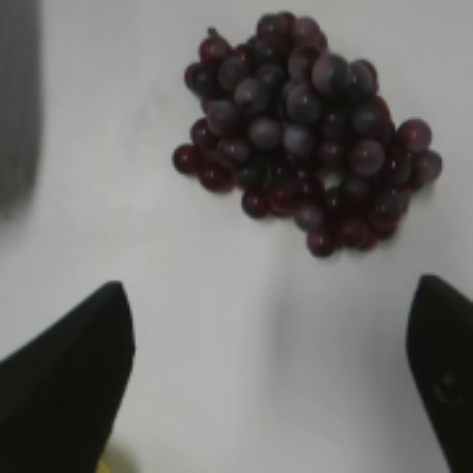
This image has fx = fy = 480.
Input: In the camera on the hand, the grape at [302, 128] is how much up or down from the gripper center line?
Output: Around 1.5 cm up, I think.
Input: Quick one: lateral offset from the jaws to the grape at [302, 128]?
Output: 1.6 cm right or so.
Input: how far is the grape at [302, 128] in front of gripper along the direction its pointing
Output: Around 13.6 cm to go.
